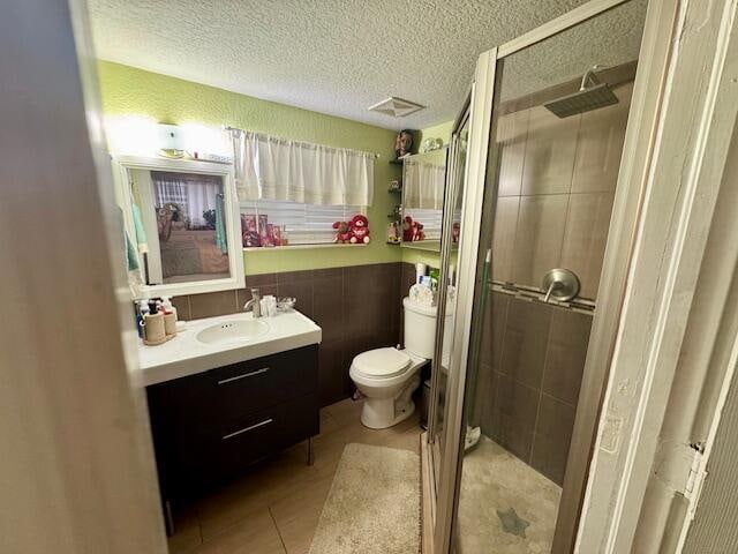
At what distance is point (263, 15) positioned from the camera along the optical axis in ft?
3.34

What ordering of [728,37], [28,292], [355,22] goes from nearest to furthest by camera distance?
[28,292], [728,37], [355,22]

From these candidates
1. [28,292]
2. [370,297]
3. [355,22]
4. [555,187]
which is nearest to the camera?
[28,292]

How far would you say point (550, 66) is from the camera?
4.04 feet

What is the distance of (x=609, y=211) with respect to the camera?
1293 mm

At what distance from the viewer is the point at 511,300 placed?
1.67 m

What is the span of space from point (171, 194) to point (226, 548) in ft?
5.62

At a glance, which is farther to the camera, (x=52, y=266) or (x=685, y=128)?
(x=685, y=128)

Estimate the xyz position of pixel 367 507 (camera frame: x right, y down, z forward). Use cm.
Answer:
(-1, 115, 149)

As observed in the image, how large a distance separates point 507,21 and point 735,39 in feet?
3.06

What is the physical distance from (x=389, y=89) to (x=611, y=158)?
1.08 meters

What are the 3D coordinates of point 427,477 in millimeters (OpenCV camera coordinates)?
(319, 1097, 1626)

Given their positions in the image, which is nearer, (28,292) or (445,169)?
(28,292)

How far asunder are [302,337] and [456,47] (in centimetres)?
145

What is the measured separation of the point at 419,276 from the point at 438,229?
14.6 inches

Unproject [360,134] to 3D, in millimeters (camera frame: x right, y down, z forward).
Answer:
(-61, -1004, 2092)

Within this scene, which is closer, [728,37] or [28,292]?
[28,292]

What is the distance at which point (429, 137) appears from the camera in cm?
212

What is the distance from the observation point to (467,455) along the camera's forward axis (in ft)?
4.79

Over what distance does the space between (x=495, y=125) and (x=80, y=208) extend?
0.96 meters

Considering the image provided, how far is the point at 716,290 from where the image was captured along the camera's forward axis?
34cm

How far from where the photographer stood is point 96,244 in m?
0.22

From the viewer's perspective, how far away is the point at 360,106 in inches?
70.6
